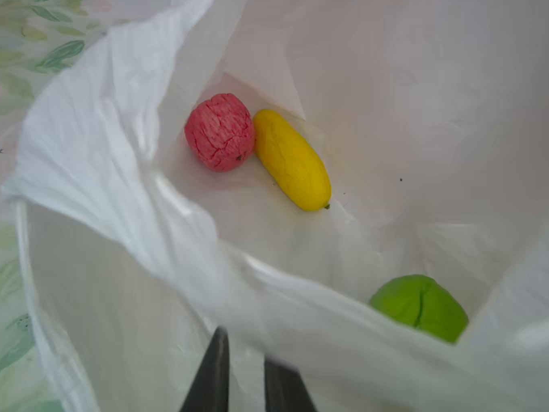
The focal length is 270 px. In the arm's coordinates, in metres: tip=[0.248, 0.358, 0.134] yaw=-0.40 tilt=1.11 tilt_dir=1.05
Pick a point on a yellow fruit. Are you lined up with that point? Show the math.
Yellow fruit: at (285, 152)
Where the gripper would land if it went straight down: (204, 369)
Offset right in the picture: about 0.063 m
Offset up in the picture: about 0.169 m
Picture right, in the arm's axes = (cos(yaw), sin(yaw)) = (cos(-0.40), sin(-0.40)) = (0.921, -0.389)
Picture up, in the arm's axes = (-sin(yaw), cos(yaw)) = (0.389, 0.921)
Move = offset right * picture right + offset up * picture up = 0.063 * (0.921, -0.389) + 0.169 * (0.389, 0.921) = (0.124, 0.131) m
Target = tip + move = (0.248, 0.358) + (0.124, 0.131) = (0.372, 0.489) m
Distance to move = sqrt(0.124^2 + 0.131^2) = 0.180 m
Lined up (within 0.02 m)? 0.180 >= 0.02, so no
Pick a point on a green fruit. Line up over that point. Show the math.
Green fruit: at (411, 298)
Where the gripper would land if it went straight down: (204, 369)
Offset right in the picture: about 0.151 m
Offset up in the picture: about 0.040 m
Picture right, in the arm's axes = (cos(yaw), sin(yaw)) = (cos(-0.40), sin(-0.40)) = (0.921, -0.389)
Picture up, in the arm's axes = (-sin(yaw), cos(yaw)) = (0.389, 0.921)
Move = offset right * picture right + offset up * picture up = 0.151 * (0.921, -0.389) + 0.040 * (0.389, 0.921) = (0.155, -0.022) m
Target = tip + move = (0.248, 0.358) + (0.155, -0.022) = (0.403, 0.336) m
Distance to move = sqrt(0.155^2 + (-0.022)^2) = 0.157 m
Lined up before moving (within 0.02 m)? 0.157 >= 0.02, so no
